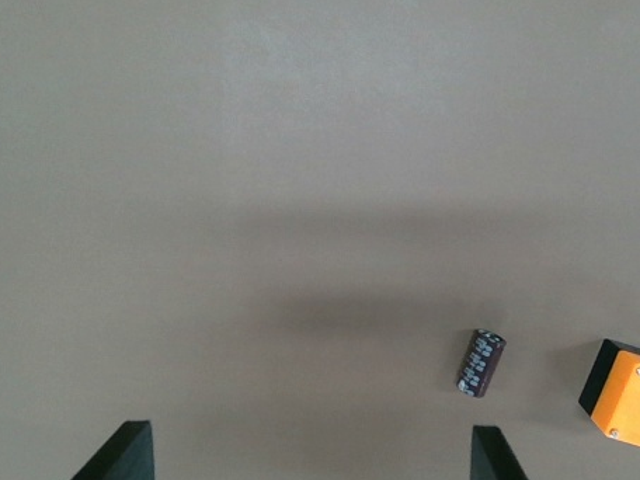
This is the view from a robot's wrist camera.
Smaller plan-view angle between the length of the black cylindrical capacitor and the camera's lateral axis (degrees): 71 deg
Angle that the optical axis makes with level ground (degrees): 78 deg
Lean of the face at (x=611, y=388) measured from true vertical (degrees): 2 deg
